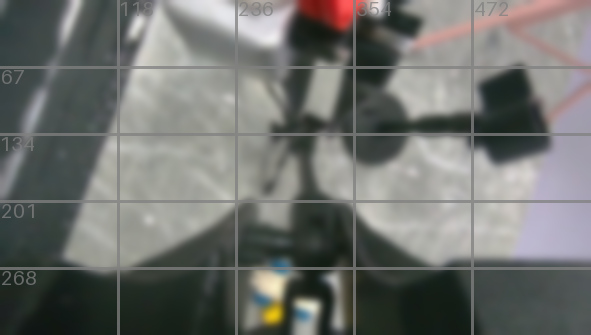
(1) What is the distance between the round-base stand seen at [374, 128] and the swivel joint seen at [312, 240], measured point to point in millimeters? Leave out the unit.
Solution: 369
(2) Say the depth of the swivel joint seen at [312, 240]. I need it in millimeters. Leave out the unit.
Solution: 117
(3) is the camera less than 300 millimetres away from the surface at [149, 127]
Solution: No.
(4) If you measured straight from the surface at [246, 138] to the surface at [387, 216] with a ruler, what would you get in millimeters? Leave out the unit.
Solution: 252
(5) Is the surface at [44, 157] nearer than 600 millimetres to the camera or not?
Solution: Yes.
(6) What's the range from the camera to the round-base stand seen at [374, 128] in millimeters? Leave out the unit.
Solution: 460
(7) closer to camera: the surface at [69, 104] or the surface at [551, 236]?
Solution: surface at [69, 104]
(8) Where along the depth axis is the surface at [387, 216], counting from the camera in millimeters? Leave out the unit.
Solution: 502
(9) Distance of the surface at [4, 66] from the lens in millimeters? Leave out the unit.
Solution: 336
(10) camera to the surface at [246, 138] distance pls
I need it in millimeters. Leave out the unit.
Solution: 423
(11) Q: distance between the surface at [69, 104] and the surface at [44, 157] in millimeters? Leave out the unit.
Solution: 64
